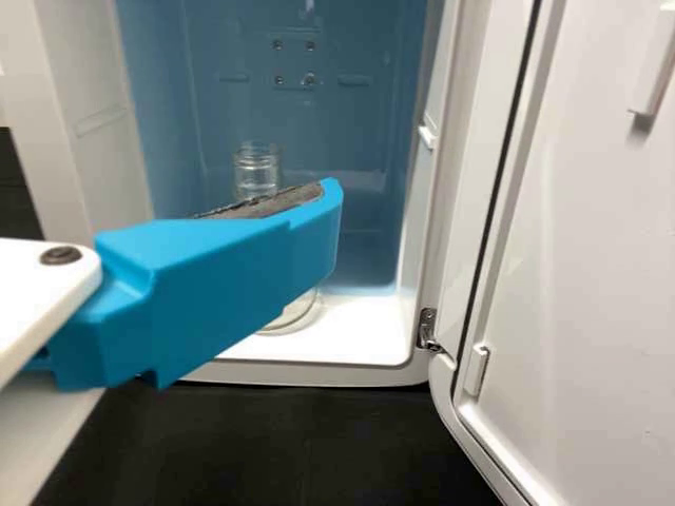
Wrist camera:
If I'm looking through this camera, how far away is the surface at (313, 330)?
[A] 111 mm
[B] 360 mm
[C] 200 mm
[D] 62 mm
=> B
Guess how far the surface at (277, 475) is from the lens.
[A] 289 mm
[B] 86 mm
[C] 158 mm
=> A
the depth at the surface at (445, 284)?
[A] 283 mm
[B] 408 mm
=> A
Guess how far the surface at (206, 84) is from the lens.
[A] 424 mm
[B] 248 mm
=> A
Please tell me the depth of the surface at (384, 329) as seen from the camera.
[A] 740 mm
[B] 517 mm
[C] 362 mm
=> C
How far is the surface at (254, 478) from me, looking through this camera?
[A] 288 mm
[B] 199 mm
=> A
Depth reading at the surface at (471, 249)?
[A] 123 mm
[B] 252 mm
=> B
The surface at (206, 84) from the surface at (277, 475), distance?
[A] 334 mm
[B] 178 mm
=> A
